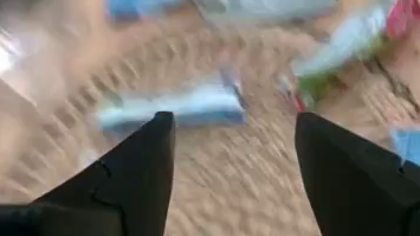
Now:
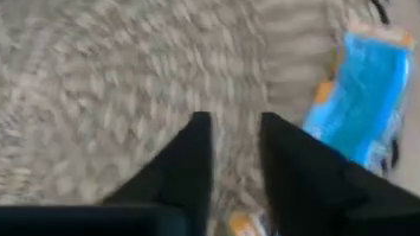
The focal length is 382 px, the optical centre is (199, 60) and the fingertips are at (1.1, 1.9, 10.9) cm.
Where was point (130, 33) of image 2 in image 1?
[236, 167]
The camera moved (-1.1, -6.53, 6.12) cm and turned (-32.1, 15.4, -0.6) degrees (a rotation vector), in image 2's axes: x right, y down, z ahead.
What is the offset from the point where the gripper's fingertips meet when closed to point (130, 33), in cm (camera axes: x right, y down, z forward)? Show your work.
Same point in image 1: (236, 167)
Lens distortion: small
With the camera's turn undone = (236, 167) rotated by (32.1, -15.4, 0.6) degrees = (130, -54)
Shift in y = -54 - 33 = -87 px
Pixels from centre = -54 - 60 = -114 px
Depth = (focal length * move down - pixels from centre * move ahead) / shift = (382 * (-6.53) - (-114) * 6.12) / (-87) = (-2494.46 - (-697.68)) / (-87) = -1796.78 / (-87) = 20.7 cm
Right of the camera = (x - centre x) * depth / focal length = (130 - 199) * 20.7 / 382 = -3.7 cm
Down from the camera = (y - centre y) * depth / focal length = (33 - 60) * 20.7 / 382 = -1.5 cm
Offset = (right, down, depth) - fingertips = (-3.7, -1.5, 20.7) - (1.1, 1.9, 10.9) = (-4.8, -3.4, 9.8) cm
Between the fingers? no
